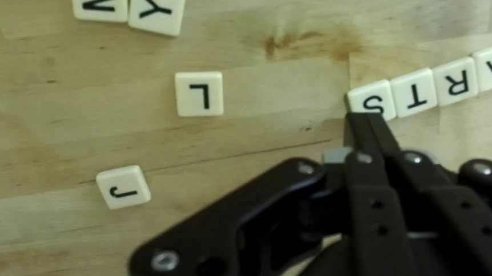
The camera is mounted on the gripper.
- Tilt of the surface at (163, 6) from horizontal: 1 degree
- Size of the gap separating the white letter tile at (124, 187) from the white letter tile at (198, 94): 3.3cm
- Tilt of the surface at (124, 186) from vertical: 88 degrees
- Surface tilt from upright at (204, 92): 88 degrees
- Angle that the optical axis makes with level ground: 59 degrees
